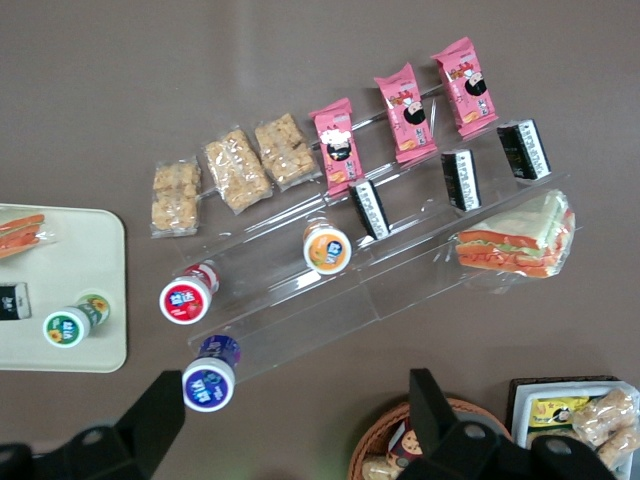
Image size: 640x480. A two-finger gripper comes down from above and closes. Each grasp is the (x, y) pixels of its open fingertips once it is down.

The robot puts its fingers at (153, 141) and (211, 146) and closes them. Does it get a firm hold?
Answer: No

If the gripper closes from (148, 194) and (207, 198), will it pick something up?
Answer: Yes

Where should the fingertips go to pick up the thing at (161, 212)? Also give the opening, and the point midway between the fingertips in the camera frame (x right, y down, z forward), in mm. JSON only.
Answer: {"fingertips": [[149, 192], [205, 205]], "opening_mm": 83, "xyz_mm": [-215, -61, 563]}

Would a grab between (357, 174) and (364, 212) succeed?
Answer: No

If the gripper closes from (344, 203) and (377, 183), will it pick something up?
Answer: Yes

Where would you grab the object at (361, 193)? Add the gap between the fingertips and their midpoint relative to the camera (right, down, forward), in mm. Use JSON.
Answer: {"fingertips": [[348, 216], [385, 201]], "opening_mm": 51, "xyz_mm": [55, -41, 497]}

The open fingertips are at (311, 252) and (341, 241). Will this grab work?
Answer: No

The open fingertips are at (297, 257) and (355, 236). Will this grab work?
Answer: Yes

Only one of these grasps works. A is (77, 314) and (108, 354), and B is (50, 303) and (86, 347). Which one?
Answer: B

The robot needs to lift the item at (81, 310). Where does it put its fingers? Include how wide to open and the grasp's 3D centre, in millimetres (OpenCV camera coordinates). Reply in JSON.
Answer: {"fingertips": [[59, 300], [92, 340]], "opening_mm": 74, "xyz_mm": [-362, 117, 556]}

